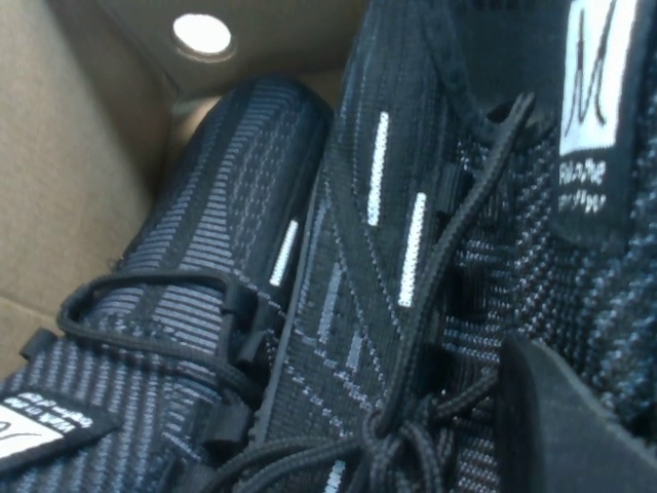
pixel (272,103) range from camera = 222 mm
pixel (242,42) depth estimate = 261 mm
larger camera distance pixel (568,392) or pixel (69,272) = Pixel (69,272)
